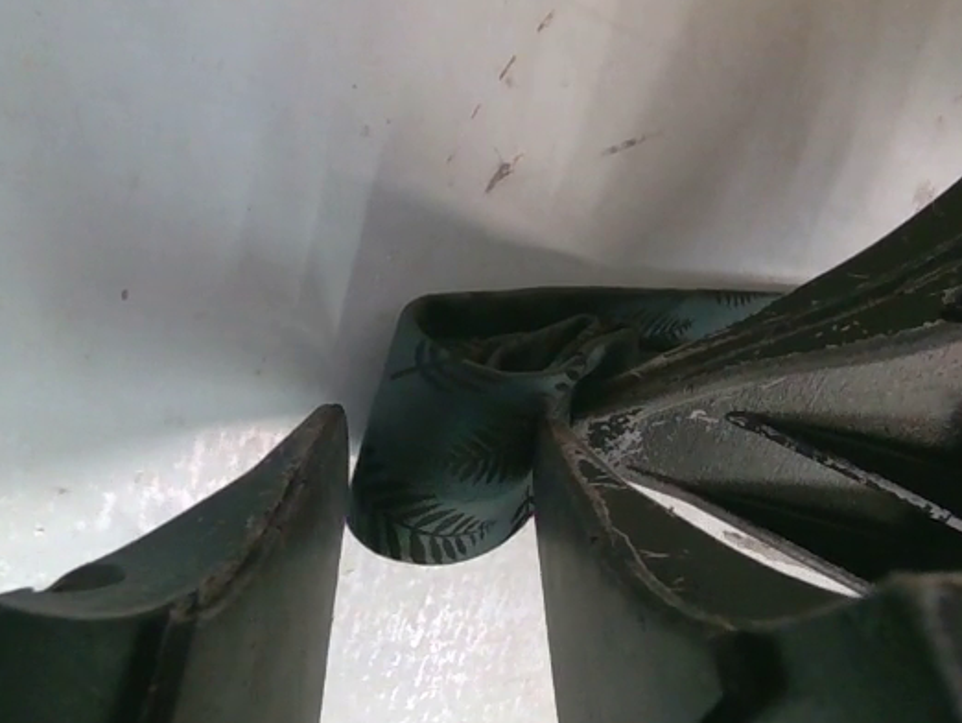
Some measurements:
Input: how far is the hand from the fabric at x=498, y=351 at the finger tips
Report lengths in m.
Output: 0.020
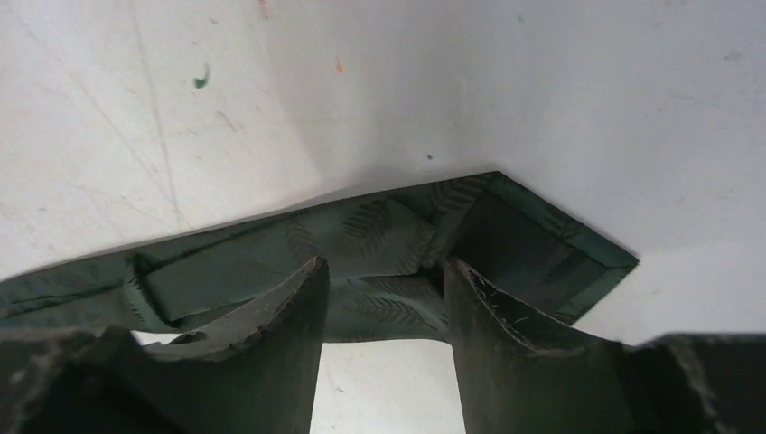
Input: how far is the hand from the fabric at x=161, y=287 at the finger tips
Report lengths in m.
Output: 0.166
